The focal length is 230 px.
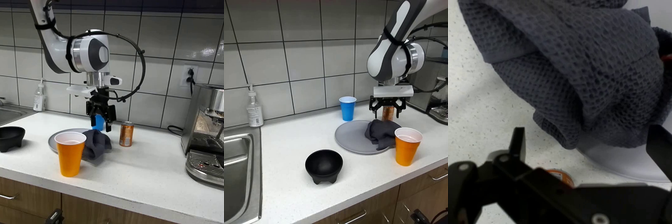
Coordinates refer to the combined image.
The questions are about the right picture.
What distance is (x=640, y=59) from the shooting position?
156mm

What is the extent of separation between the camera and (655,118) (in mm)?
190

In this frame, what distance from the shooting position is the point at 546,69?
0.513ft

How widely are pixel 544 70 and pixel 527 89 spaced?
1.8 cm

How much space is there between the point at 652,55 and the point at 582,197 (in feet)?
0.412

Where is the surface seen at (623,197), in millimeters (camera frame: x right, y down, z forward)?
(24, 32, 89)

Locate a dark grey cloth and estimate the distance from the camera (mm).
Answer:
(591,68), 137 mm

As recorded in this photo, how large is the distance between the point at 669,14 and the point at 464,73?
21.1 cm

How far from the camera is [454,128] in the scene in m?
0.269

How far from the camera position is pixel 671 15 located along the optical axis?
21.4cm

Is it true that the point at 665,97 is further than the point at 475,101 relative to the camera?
No

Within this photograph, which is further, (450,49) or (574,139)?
(450,49)

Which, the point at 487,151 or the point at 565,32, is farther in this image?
the point at 487,151

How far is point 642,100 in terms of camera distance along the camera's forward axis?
177 millimetres

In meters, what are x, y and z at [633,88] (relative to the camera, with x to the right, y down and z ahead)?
(0.051, -0.016, 0.160)

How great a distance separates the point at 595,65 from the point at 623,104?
0.050 meters

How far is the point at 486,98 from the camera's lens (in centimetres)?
25.2

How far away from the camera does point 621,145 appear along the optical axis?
0.645 feet
